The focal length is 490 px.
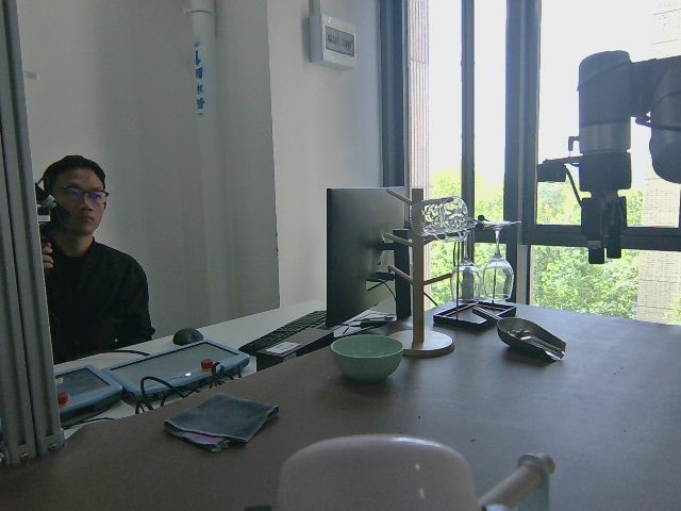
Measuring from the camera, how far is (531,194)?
2797 mm

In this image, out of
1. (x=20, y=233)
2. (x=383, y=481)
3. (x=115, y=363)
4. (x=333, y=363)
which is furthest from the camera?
(x=115, y=363)

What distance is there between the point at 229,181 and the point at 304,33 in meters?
0.905

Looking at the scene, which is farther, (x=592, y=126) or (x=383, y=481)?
(x=592, y=126)

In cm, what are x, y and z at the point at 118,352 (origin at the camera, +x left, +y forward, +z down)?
(62.0, 138.0, 26.4)

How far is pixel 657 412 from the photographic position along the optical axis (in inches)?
28.94

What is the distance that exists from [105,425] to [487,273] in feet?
3.127

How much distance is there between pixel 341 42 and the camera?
9.274 ft

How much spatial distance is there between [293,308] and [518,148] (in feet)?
5.456

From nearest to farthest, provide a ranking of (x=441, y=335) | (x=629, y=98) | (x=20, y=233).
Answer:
(x=20, y=233)
(x=629, y=98)
(x=441, y=335)

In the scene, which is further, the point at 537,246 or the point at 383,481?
the point at 537,246

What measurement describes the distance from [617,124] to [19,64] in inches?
30.92

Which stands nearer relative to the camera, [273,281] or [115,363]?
[115,363]

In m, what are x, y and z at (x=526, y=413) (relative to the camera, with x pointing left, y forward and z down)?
(-0.278, 0.743, 0.233)

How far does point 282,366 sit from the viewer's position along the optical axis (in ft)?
3.202

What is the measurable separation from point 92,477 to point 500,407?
578 mm

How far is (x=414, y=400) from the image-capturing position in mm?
801

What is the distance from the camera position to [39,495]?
565 mm

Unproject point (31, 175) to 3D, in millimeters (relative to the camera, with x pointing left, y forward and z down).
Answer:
(390, 622, -105)

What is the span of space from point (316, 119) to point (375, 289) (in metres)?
1.724

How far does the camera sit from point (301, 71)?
2691 millimetres

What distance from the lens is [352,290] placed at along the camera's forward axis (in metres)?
1.221

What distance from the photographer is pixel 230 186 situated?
2765mm
